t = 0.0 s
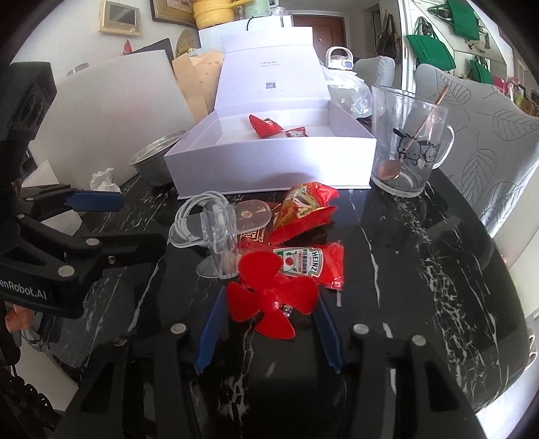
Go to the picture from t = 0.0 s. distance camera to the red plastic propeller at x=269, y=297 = 4.2 inches
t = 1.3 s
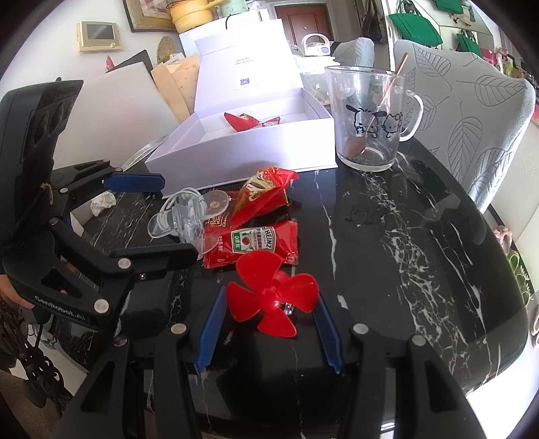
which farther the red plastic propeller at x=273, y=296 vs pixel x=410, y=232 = pixel x=410, y=232
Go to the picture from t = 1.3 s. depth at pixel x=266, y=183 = 6.8 inches
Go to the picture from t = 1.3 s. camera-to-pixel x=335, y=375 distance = 3.6 inches
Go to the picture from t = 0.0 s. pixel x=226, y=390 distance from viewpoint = 3.7 inches
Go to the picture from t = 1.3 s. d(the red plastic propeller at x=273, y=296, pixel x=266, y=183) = 3.9 inches
